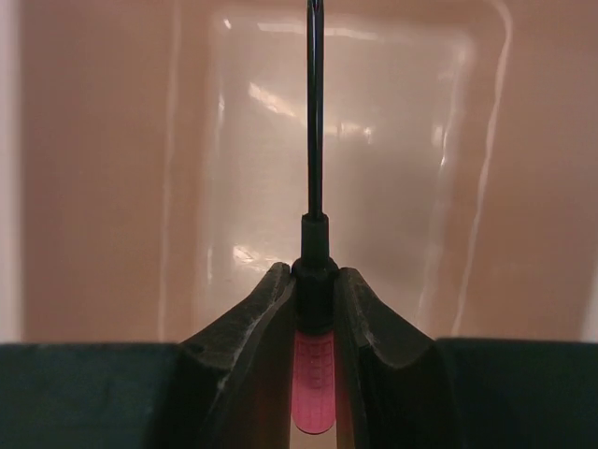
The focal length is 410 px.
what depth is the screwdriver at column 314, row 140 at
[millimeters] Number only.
131
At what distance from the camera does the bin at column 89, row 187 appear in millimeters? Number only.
187
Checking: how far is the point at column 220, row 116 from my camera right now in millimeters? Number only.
263
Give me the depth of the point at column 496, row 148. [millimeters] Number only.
250
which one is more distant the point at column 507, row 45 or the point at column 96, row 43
point at column 507, row 45
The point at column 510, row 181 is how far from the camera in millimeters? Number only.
253
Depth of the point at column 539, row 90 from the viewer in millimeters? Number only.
241
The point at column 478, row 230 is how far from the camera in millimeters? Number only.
260
